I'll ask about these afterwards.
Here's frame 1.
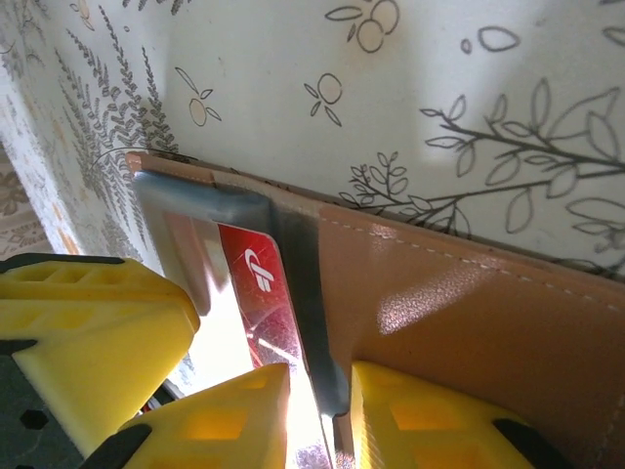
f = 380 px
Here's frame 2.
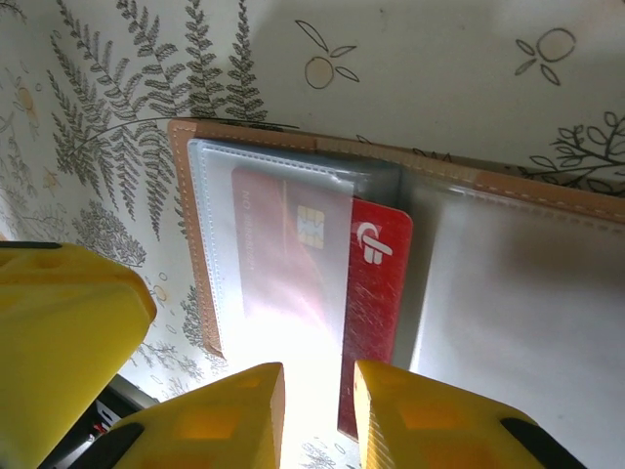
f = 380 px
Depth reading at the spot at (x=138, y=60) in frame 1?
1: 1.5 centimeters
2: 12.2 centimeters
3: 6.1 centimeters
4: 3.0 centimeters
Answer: 2
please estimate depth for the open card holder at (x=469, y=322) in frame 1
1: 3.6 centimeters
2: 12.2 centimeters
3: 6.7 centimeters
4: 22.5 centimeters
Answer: 3
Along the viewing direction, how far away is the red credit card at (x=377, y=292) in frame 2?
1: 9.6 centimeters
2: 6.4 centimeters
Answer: 1
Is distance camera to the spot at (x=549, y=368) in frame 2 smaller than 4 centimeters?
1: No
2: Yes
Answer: 1
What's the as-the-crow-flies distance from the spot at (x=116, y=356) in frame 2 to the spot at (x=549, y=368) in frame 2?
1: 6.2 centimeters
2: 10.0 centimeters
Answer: 2
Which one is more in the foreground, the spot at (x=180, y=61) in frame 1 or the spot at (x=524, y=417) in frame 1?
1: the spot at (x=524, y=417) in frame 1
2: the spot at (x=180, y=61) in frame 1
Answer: 1
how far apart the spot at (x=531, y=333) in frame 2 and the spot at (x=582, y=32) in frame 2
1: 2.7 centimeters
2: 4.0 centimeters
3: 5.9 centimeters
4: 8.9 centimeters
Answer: 3
